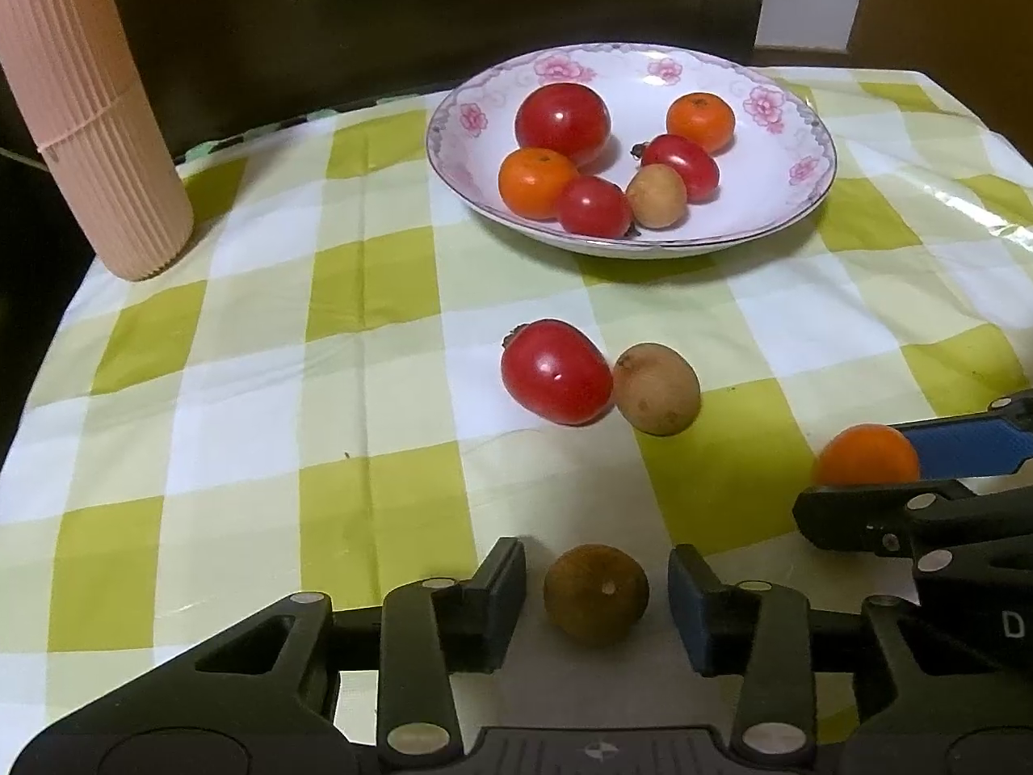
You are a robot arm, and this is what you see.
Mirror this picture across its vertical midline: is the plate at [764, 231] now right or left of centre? Left.
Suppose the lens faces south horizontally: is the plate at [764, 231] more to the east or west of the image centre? West.
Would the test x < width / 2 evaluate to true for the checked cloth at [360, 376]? Yes.
